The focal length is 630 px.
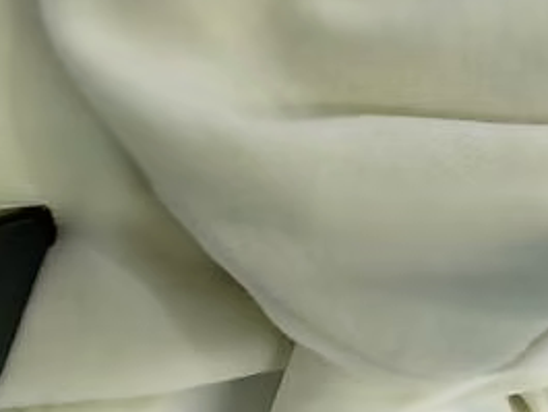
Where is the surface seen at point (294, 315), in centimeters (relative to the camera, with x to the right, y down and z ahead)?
(0.3, 1.6, 9.0)

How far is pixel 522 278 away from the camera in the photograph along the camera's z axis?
0.273ft

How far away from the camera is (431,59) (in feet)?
0.28

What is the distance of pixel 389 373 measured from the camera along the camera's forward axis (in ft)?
0.30

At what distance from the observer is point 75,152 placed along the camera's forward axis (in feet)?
0.34

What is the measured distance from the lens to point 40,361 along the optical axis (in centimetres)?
9.6

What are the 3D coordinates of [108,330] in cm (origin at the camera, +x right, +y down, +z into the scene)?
(-2.5, 1.9, 10.0)

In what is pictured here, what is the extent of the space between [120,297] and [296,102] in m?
0.04

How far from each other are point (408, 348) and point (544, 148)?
0.112 feet

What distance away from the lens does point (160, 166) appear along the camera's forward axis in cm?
9.0

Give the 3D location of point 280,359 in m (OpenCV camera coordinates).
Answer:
(0.001, 0.024, 0.100)

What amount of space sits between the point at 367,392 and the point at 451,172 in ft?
0.12

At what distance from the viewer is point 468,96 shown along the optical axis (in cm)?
8.7

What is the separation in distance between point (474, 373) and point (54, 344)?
2.40 inches

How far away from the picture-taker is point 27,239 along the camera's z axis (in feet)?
0.30

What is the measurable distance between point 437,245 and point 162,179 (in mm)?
39

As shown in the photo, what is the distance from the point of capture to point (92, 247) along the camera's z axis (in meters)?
0.10
